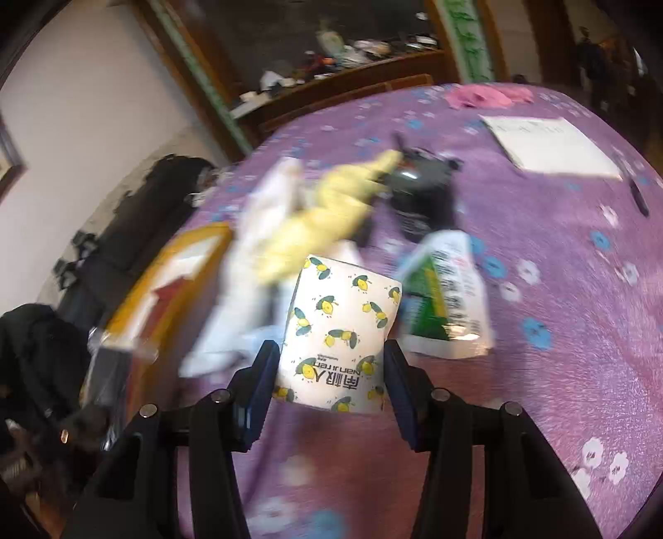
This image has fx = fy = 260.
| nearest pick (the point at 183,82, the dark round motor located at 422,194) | The dark round motor located at 422,194 |
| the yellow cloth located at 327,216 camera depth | 8.0in |
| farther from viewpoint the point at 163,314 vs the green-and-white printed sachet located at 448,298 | The point at 163,314 |
